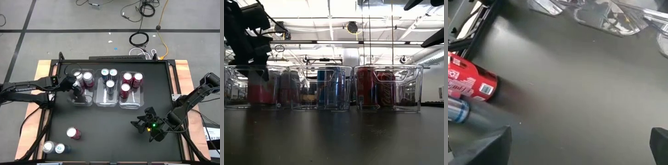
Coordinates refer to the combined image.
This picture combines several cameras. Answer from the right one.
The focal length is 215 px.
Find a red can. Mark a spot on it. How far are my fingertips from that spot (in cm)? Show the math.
Where the fingertips would meet: pixel (580, 132), depth ≈ 10.9 cm
Red can: pixel (462, 75), depth ≈ 39.1 cm
Ahead = object depth − fingertip depth = 39.1 − 10.9 = 28.2 cm
Right of the fingertips ≈ -19.1 cm
Down from the fingertips ≈ -5.7 cm
Straight-line distance = √(ahead² + right² + down²) = √(28.2² + (-19.1)² + (-5.7)²) = 34.5 cm
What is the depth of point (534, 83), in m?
0.384
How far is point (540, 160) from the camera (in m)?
0.316
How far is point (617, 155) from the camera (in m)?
0.245
